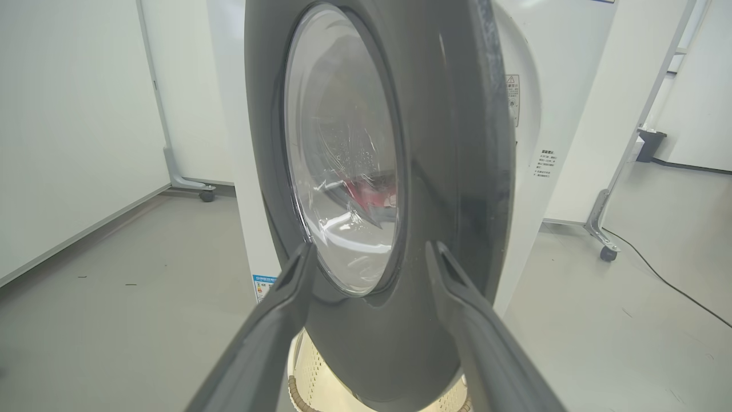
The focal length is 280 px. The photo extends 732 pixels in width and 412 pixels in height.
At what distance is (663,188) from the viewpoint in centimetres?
177.2

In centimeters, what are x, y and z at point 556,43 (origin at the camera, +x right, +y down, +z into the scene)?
(25.3, -21.1, 36.1)

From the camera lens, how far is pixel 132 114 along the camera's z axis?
0.91 m

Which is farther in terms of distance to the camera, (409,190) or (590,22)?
(590,22)

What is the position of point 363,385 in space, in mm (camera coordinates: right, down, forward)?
(0, 146, 223)

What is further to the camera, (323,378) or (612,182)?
(612,182)

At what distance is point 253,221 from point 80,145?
67.1 centimetres

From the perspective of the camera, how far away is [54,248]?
0.73m

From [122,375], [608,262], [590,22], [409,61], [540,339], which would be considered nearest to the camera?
[409,61]

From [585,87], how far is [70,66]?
3.734ft

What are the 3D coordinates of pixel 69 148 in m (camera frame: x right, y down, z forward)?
(-0.804, -0.149, 0.735)

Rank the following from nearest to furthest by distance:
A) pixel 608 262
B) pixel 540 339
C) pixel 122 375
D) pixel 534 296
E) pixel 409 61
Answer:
pixel 409 61 → pixel 122 375 → pixel 540 339 → pixel 534 296 → pixel 608 262

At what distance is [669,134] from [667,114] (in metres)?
0.18

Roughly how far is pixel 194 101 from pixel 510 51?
102.1 cm

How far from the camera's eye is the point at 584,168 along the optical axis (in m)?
0.97

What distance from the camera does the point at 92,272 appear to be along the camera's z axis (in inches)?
29.31

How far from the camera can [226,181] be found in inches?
45.30

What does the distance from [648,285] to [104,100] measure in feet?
5.78

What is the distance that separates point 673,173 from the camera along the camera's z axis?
219.6cm

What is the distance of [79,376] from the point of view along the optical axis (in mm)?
492

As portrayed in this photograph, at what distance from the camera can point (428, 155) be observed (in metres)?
0.12

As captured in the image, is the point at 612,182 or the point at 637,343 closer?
the point at 637,343

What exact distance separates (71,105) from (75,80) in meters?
0.07
